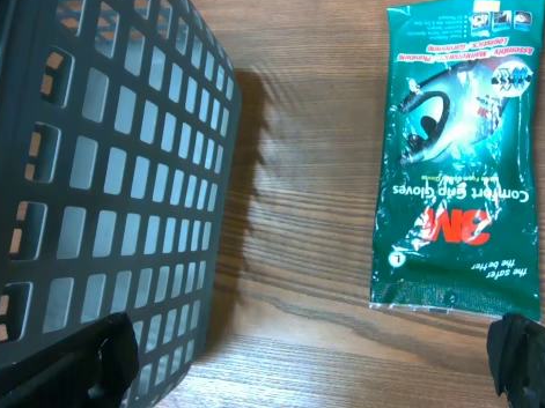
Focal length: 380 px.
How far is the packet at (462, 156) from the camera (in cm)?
32.9
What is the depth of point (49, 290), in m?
0.177
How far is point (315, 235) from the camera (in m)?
0.379
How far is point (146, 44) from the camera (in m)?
0.232
